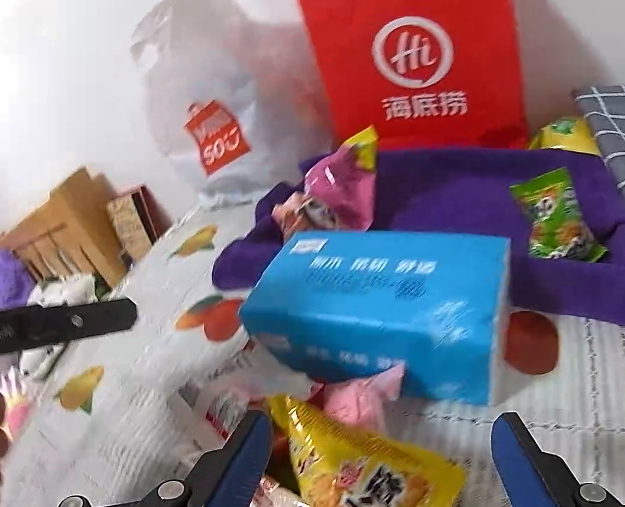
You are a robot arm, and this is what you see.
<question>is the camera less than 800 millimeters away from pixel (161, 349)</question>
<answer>Yes.</answer>
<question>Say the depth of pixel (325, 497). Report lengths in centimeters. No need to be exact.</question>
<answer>Approx. 12 centimeters.</answer>
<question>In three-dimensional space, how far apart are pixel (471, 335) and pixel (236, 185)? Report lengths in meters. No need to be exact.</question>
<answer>Approx. 0.43 meters.</answer>
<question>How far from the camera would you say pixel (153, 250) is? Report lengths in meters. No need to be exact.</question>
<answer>Approx. 0.53 meters.</answer>
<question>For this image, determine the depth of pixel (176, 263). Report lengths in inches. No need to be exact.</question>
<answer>Approx. 18 inches.</answer>
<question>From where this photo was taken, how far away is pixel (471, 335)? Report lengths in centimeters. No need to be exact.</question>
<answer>Approx. 15 centimeters.</answer>
